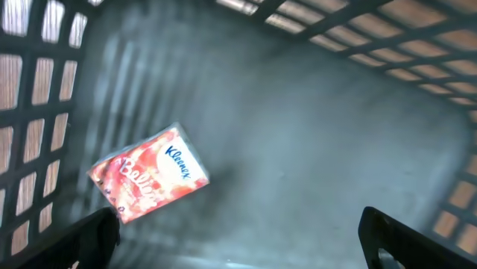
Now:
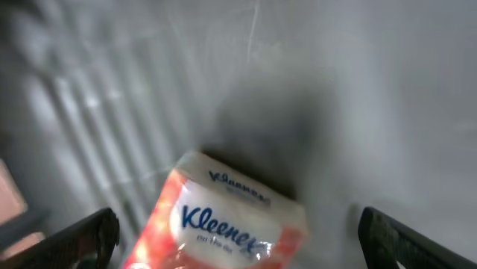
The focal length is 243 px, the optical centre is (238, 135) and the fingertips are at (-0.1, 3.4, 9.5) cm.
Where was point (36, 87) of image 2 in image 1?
[114, 40]
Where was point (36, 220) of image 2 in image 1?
[69, 106]
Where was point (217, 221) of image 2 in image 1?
[180, 158]
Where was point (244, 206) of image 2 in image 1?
[193, 159]
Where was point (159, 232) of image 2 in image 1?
[152, 150]
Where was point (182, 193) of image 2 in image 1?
[173, 140]
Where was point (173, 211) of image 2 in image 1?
[165, 145]
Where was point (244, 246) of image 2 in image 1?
[183, 174]
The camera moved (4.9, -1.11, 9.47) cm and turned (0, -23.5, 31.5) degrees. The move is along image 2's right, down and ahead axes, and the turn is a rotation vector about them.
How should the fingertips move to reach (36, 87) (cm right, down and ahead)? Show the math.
Match in image 1: (114, 40)
Lens distortion: small
With the camera's turn undone = (114, 40) rotated by (0, 23.5, -31.5) degrees = (193, 96)
Shift in x = 193 - 36 = 157 px
Pixels from centre = 193 - 238 = -45 px
Depth = (focal length * move right - pixels from centre * move ahead) / shift = (243 * 4.9 - (-45) * 9.47) / 157 = (1190.7 - (-426.15)) / 157 = 1616.85 / 157 = 10.3 cm
Right of the camera = (x - centre x) * depth / focal length = (36 - 238) * 10.3 / 243 = -8.6 cm
Down from the camera = (y - centre y) * depth / focal length = (87 - 135) * 10.3 / 243 = -2.0 cm
From the fingertips = (right, down, depth) - fingertips = (-8.6, -2.0, 10.3) - (-0.1, 3.4, 9.5) = (-8.5, -5.4, 0.8) cm
Would the fingertips close on that exact spot? no
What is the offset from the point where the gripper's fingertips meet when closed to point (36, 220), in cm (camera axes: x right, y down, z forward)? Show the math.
Match in image 1: (69, 106)
Lens distortion: small
With the camera's turn undone = (69, 106) rotated by (0, 23.5, -31.5) degrees = (193, 164)
Shift in x = 193 - 36 = 157 px
Pixels from centre = 193 - 238 = -45 px
Depth = (focal length * move right - pixels from centre * move ahead) / shift = (243 * 4.9 - (-45) * 9.47) / 157 = (1190.7 - (-426.15)) / 157 = 1616.85 / 157 = 10.3 cm
Right of the camera = (x - centre x) * depth / focal length = (36 - 238) * 10.3 / 243 = -8.6 cm
Down from the camera = (y - centre y) * depth / focal length = (220 - 135) * 10.3 / 243 = 3.6 cm
From the fingertips = (right, down, depth) - fingertips = (-8.6, 3.6, 10.3) - (-0.1, 3.4, 9.5) = (-8.5, 0.2, 0.8) cm
Would the fingertips close on that exact spot? no
